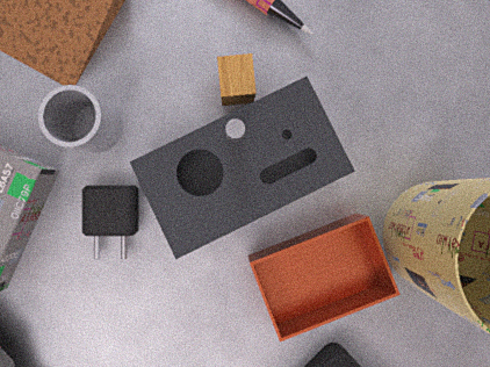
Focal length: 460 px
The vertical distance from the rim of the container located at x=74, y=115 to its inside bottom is 0.06 meters.
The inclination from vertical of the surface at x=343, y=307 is 1 deg.
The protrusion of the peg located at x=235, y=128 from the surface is 0.02 meters.
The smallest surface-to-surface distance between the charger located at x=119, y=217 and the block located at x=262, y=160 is 0.01 meters.
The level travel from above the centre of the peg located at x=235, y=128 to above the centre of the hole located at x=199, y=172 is 0.03 meters.
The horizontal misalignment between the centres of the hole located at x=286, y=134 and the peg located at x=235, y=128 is 0.03 meters.
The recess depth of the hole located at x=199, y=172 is 0.03 meters.
